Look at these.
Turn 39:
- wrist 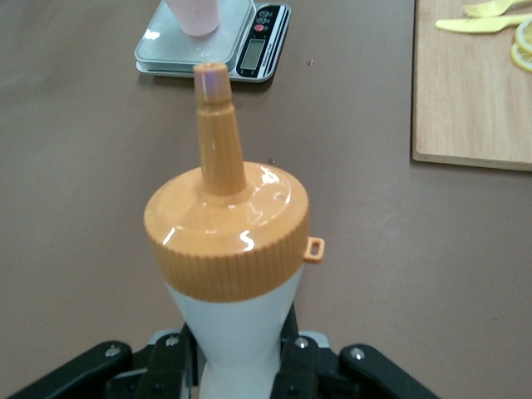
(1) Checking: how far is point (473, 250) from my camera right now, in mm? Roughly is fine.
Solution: Roughly 309 mm.
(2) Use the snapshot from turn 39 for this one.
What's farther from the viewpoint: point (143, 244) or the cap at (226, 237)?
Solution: Point (143, 244).
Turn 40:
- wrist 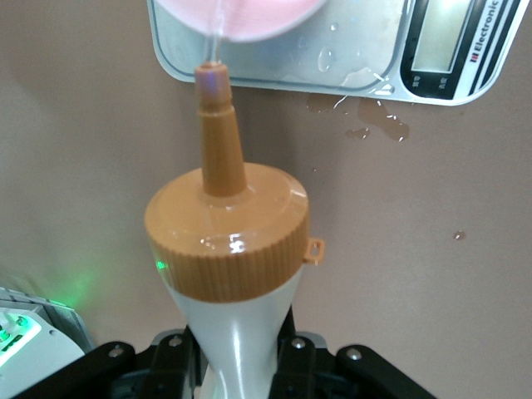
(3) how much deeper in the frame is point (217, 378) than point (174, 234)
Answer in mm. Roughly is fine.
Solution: Roughly 36 mm.
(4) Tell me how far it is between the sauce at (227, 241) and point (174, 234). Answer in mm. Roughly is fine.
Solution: Roughly 15 mm.
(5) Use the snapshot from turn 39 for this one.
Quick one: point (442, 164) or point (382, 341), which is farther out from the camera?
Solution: Point (442, 164).
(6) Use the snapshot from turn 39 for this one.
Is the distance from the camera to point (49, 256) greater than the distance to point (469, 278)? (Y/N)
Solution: Y.
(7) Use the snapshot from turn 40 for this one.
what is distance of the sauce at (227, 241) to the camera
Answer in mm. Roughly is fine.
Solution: Roughly 86 mm.
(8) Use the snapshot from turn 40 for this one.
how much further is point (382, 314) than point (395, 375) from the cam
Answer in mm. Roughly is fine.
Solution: Roughly 219 mm.
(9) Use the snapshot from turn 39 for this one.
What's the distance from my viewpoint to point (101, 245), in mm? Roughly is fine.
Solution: Roughly 370 mm.
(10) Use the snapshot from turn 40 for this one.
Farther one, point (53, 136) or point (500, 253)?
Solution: Point (53, 136).
